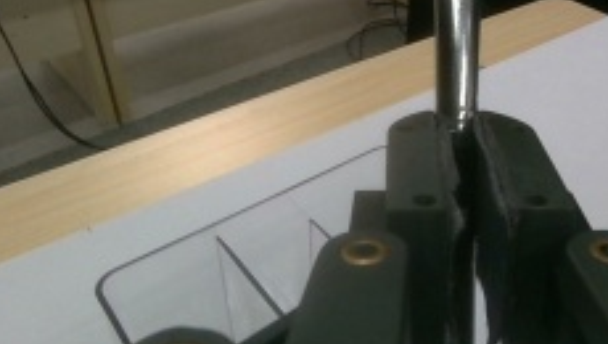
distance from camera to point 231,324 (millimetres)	224
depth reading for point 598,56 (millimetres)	513
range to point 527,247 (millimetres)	74
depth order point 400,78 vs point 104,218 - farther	point 400,78
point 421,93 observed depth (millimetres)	475
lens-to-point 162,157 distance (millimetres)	453
